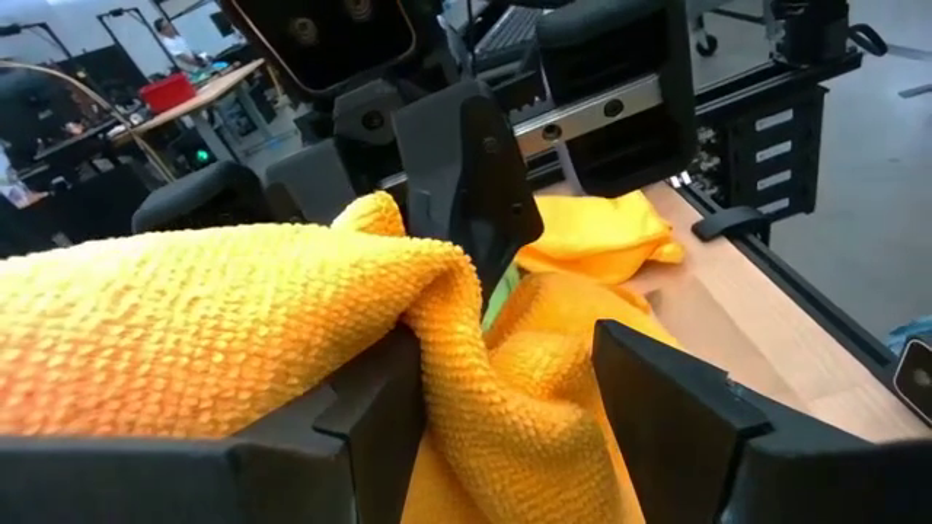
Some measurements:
Input: sideways + vertical offset from gripper axis to the cloth at pixel (176,328)
I need it in centimetres.
Output: left: 5 cm / up: 3 cm
